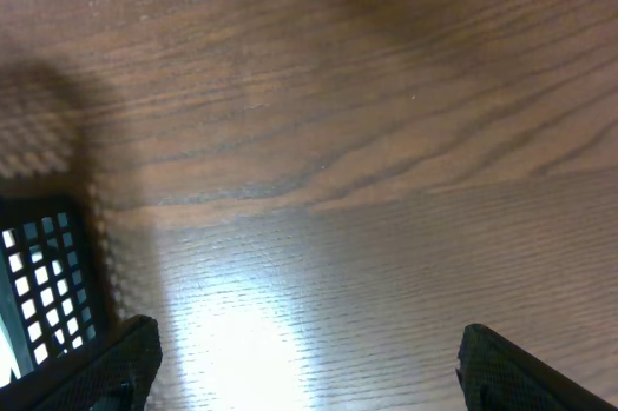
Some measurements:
end effector to the black basket @ (x=31, y=237) axial (inches): 4
lateral correction for the black basket @ (x=31, y=237): left
